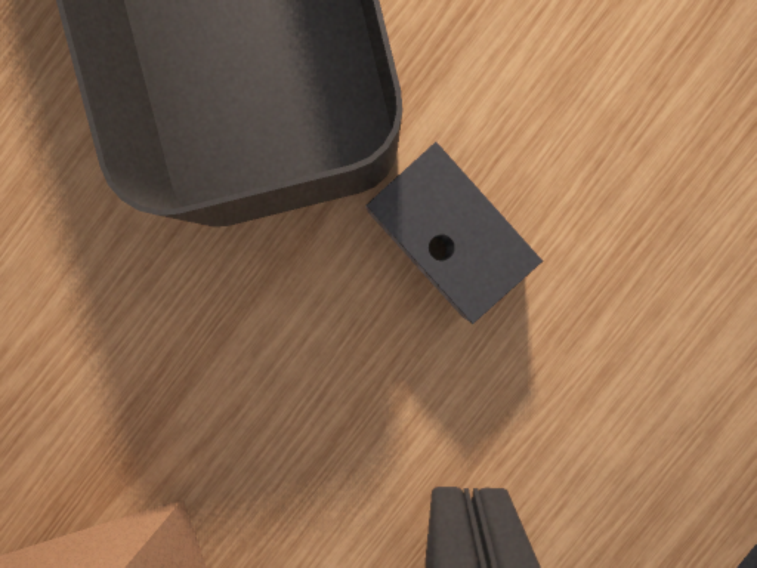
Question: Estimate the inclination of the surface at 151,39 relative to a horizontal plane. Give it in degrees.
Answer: ~0 deg

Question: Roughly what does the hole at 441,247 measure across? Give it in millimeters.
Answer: ~13 mm

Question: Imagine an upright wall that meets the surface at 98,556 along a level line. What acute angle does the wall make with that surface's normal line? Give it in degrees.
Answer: ~90 deg

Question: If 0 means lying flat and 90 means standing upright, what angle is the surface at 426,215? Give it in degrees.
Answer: ~0 deg

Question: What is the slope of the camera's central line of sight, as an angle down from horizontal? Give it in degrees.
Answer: ~88 deg

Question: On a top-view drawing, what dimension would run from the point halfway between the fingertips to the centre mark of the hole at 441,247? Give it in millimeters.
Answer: ~57 mm

